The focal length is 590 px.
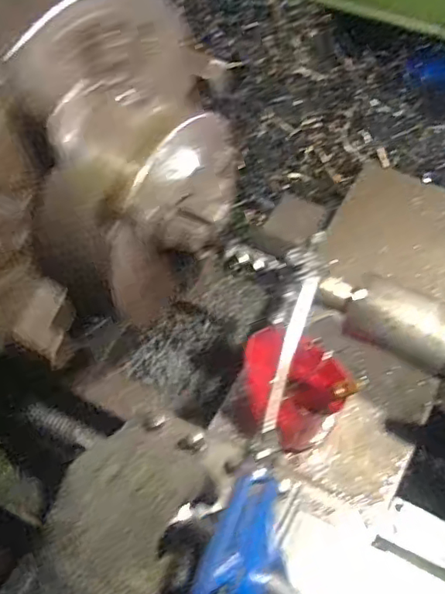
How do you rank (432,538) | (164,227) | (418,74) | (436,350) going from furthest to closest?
(418,74)
(432,538)
(164,227)
(436,350)

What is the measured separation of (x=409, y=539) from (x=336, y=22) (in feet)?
4.41

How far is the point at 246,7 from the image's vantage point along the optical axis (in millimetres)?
1417

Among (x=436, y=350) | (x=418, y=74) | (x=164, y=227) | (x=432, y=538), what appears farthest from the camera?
(x=418, y=74)

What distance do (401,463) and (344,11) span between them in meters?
1.29

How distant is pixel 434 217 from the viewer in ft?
2.55

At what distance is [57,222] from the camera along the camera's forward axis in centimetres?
55.4

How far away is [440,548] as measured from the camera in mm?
648

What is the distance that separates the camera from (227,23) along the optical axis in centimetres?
142.1

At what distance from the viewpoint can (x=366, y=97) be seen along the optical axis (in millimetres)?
1398

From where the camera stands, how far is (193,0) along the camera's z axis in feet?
4.57

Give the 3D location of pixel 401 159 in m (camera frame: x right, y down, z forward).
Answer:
(0.378, -0.285, 1.223)

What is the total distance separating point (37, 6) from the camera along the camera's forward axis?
1.685 ft

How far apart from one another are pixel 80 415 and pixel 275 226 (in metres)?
0.40

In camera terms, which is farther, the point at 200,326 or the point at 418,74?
the point at 418,74

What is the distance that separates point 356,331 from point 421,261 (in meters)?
0.25

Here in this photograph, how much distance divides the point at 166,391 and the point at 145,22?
0.52 meters

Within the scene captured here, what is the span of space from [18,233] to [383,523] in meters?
0.51

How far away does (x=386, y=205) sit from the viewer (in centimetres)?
79.0

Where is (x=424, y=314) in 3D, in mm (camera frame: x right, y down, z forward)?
(186, 16, 522)

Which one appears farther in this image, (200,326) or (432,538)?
(200,326)

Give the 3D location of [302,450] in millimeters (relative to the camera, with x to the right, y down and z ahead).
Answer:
(88, 166, 617)
